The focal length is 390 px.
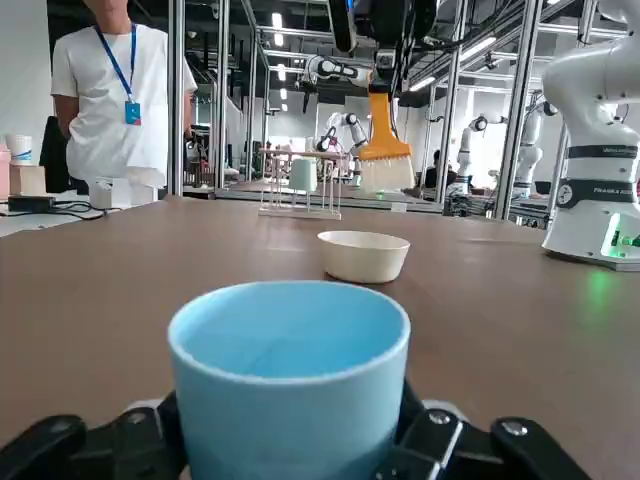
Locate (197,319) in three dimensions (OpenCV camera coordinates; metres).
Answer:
(-0.039, 0.023, 0.123)

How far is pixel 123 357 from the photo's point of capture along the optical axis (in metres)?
0.255

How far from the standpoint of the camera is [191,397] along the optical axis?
92 mm

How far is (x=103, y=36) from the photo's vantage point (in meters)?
1.384

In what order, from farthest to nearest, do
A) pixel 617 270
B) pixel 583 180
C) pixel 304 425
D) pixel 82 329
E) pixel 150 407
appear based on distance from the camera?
pixel 583 180, pixel 617 270, pixel 82 329, pixel 150 407, pixel 304 425

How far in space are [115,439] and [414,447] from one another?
2.85 inches

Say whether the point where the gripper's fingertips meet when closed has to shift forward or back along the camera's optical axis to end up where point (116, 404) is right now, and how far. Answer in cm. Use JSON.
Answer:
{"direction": "forward", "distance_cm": 5.0}

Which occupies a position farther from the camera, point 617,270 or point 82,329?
point 617,270

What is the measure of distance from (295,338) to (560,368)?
236mm

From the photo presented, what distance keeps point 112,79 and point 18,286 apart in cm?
133.3

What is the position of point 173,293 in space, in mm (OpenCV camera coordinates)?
(-148, 48, 386)

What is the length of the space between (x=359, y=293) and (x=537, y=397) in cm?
17.6

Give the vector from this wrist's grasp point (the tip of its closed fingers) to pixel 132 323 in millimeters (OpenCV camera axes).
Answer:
(-143, 12, 153)

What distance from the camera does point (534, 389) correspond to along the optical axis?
25.2cm

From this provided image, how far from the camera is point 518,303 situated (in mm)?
433

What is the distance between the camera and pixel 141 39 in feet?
4.732

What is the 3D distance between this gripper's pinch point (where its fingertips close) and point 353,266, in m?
0.308

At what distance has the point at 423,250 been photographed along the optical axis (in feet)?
2.308

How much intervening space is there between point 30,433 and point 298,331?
0.084 metres

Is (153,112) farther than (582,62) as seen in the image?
Yes

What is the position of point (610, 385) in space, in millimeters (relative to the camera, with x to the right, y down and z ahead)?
(198, 96, 263)

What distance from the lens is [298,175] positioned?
1.050 metres

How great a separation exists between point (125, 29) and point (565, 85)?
1.443 metres

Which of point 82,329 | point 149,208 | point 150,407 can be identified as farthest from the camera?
point 149,208

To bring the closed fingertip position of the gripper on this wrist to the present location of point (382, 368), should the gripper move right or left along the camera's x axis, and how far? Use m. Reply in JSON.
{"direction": "right", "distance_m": 0.022}

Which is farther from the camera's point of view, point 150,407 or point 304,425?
point 150,407

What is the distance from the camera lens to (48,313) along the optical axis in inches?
12.41
